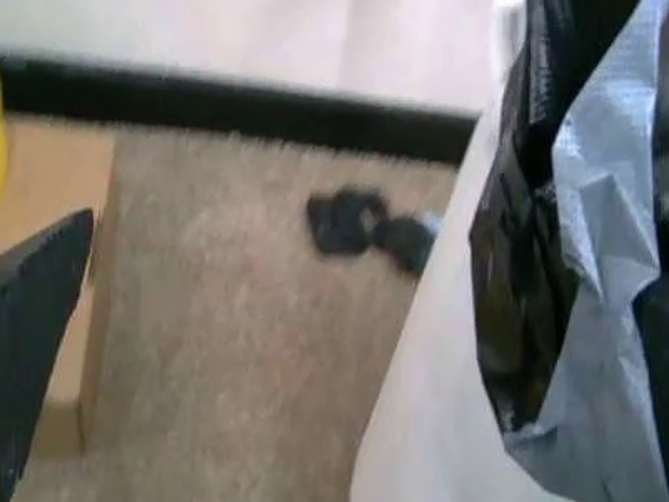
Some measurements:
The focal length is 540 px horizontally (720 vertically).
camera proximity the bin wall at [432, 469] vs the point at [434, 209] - The bin wall at [432, 469]
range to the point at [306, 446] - 15.6 inches
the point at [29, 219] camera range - 13.9 inches
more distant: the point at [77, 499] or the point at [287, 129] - The point at [287, 129]
